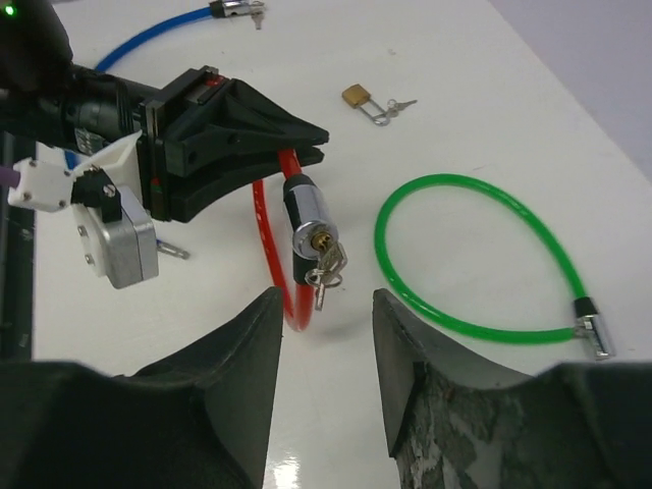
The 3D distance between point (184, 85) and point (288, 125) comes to 7.4 centimeters.
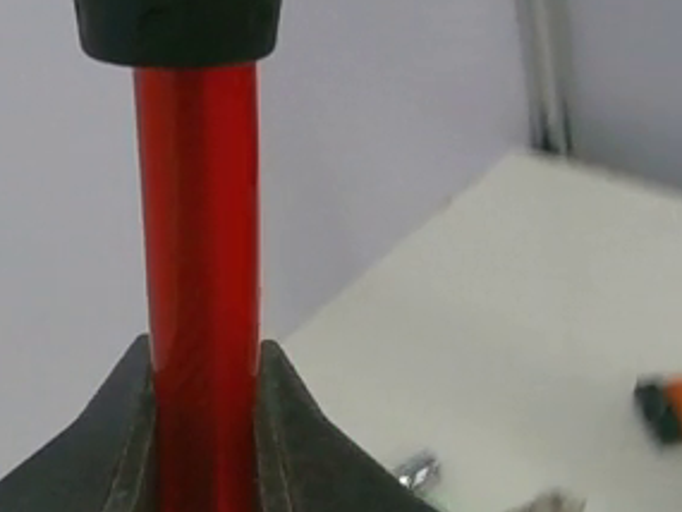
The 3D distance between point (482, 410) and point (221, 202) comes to 61.3 centimeters.
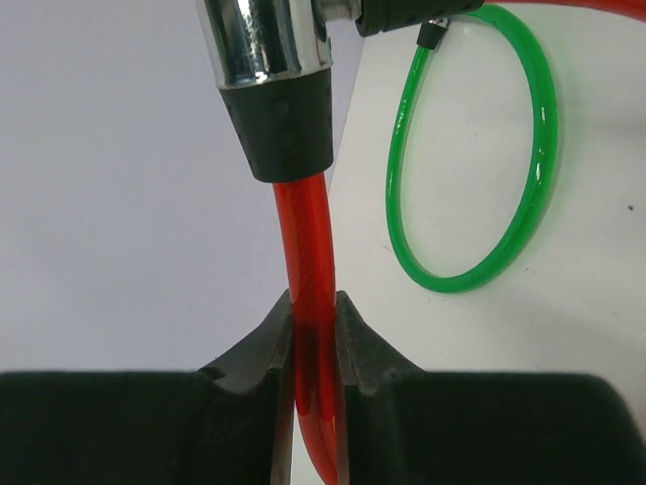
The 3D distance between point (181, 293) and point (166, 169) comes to 17.2 centimeters.
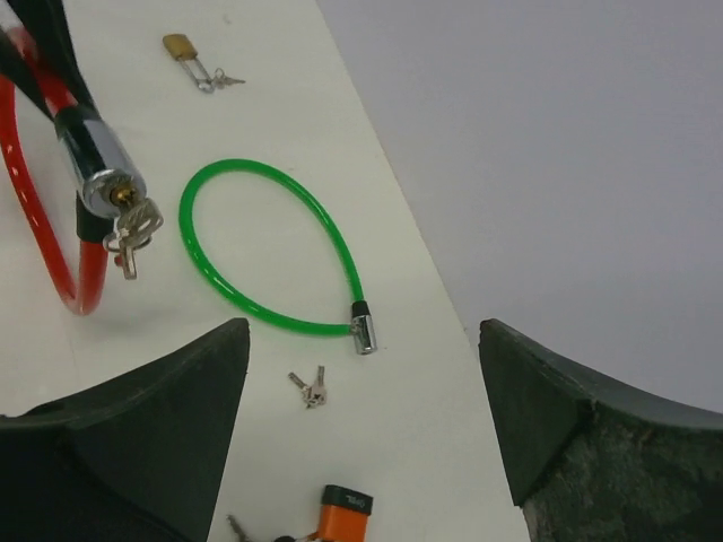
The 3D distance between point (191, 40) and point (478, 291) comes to 47.5 centimeters.
